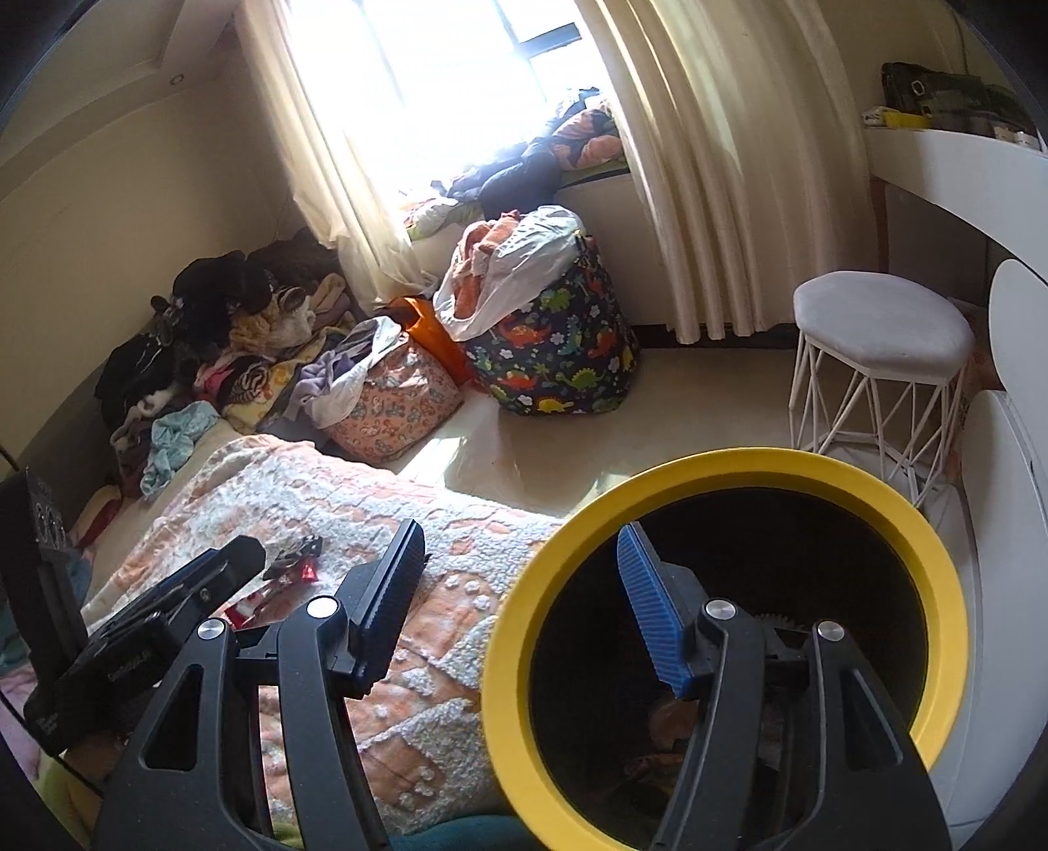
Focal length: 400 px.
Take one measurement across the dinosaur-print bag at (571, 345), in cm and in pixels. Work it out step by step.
True size ≈ 49.4 cm
Edges: (504, 406), (617, 305)
Size in pixels = sqrt((617 - 504)^2 + (406 - 305)^2) = 152 px
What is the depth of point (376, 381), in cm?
135.0
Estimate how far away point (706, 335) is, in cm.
121.9
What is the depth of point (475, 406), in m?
1.564
